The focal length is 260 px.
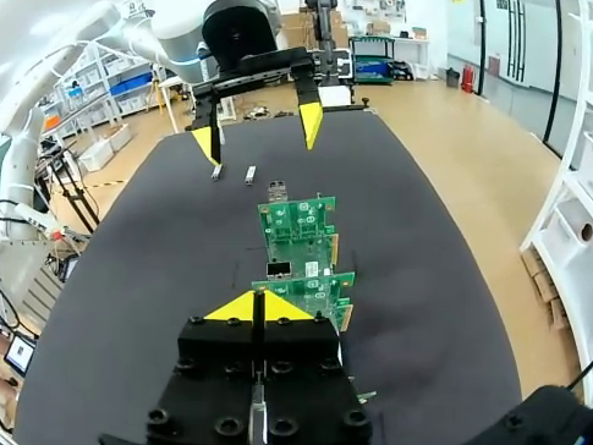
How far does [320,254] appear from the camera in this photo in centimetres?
25.9

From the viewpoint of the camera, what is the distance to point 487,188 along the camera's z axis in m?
1.479

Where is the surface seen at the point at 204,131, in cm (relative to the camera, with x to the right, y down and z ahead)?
(-8.7, -8.7, 22.5)

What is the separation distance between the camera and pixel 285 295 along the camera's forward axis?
0.167 meters

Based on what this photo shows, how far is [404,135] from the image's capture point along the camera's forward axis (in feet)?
6.829

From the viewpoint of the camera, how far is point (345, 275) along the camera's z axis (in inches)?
6.19

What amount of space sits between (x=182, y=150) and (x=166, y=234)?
0.319 m

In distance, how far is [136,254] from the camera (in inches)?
14.73

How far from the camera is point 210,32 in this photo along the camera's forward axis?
7.30 inches

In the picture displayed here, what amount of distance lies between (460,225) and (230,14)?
1.537 meters

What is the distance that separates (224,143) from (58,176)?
1367 mm

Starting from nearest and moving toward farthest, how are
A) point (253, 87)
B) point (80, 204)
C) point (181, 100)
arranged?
point (253, 87) < point (80, 204) < point (181, 100)

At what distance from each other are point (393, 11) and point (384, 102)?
186.8cm

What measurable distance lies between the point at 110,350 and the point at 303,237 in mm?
297

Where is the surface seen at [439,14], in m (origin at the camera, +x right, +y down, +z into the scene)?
(2.569, -3.355, 2.746)

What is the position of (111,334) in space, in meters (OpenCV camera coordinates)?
(-0.247, 0.164, 0.265)

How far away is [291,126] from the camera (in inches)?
26.14

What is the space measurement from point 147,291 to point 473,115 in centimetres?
340.4

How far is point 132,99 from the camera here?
11.213 ft

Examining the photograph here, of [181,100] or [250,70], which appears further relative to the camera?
[181,100]

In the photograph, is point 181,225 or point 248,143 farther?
point 248,143

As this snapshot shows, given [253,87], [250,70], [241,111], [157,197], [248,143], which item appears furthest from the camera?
[241,111]

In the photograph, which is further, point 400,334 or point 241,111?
point 241,111
